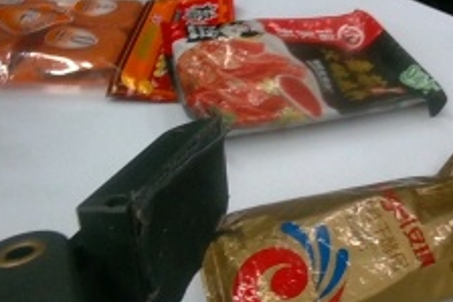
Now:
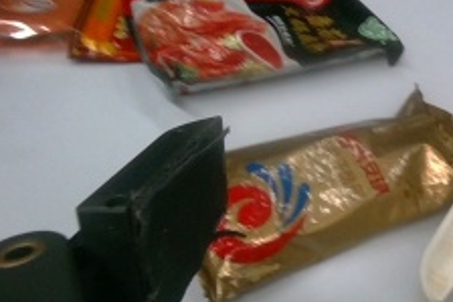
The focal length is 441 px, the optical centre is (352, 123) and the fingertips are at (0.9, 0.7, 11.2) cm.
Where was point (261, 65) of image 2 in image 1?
[300, 113]
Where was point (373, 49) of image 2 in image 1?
[415, 99]
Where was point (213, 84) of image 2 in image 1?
[248, 130]
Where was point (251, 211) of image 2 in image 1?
[286, 279]
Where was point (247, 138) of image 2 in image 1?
[282, 193]
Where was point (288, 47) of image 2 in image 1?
[327, 94]
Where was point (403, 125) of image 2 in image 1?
[448, 186]
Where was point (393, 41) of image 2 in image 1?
[436, 91]
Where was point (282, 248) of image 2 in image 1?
out of view
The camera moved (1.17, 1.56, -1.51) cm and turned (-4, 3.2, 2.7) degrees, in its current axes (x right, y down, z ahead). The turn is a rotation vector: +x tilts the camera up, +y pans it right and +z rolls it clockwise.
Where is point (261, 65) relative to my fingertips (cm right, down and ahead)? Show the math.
Same point in image 1: (300, 113)
Lens distortion: small
Corrected for the turn = (300, 113) rotated by (4, -3.2, -2.7) degrees = (273, 85)
Disparity in y = 85 - 65 = 20 px
Pixels from centre = 85 - 123 = -38 px
Depth = (focal length · move down - pixels from centre · move ahead) / disparity = (441 · 1.56 - (-38) · (-1.51)) / 20 = (687.96 - 57.38) / 20 = 630.58 / 20 = 31.5 cm
Right of the camera = (x - centre x) · depth / focal length = (261 - 352) · 31.5 / 441 = -6.5 cm
Down from the camera = (y - centre y) · depth / focal length = (65 - 123) · 31.5 / 441 = -4.1 cm
Offset = (right, down, depth) - fingertips = (-6.5, -4.1, 31.5) - (0.9, 0.7, 11.2) = (-7.4, -4.8, 20.3) cm
Would closing now pinch that exact spot? no
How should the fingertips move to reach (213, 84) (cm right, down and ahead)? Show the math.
Same point in image 1: (248, 130)
Lens distortion: small
Corrected for the turn = (248, 130) rotated by (4, -3.2, -2.7) degrees = (221, 105)
Disparity in y = 105 - 84 = 21 px
Pixels from centre = 105 - 123 = -18 px
Depth = (focal length · move down - pixels from centre · move ahead) / disparity = (441 · 1.56 - (-18) · (-1.51)) / 21 = (687.96 - 27.18) / 21 = 660.78 / 21 = 31.5 cm
Right of the camera = (x - centre x) · depth / focal length = (213 - 352) · 31.5 / 441 = -9.9 cm
Down from the camera = (y - centre y) · depth / focal length = (84 - 123) · 31.5 / 441 = -2.8 cm
Offset = (right, down, depth) - fingertips = (-9.9, -2.8, 31.5) - (0.9, 0.7, 11.2) = (-10.8, -3.5, 20.3) cm
Would closing now pinch that exact spot? no
